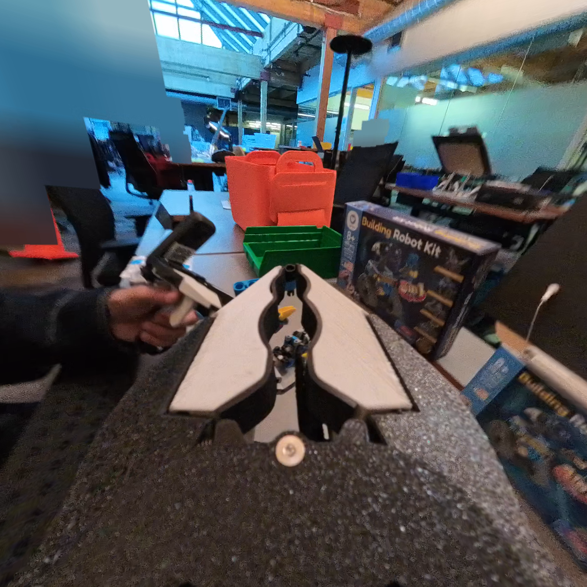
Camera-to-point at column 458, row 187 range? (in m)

1.94

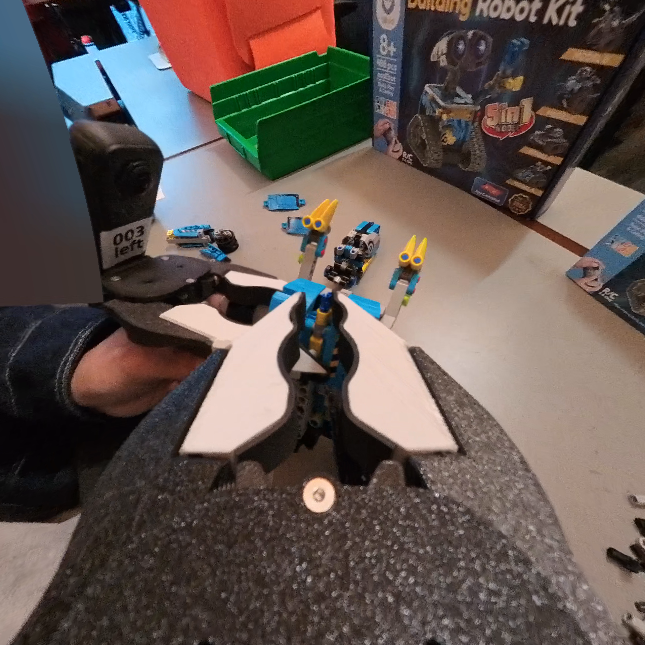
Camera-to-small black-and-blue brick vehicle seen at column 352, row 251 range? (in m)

0.32

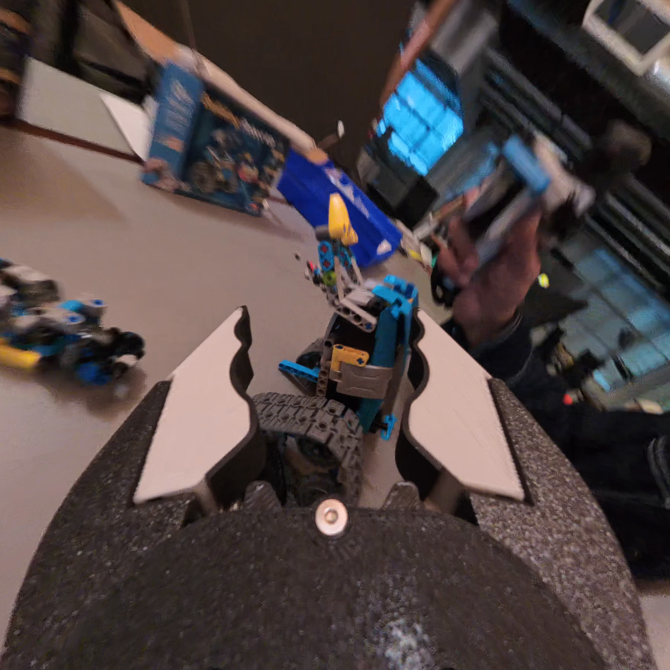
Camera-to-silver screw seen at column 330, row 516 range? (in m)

0.05

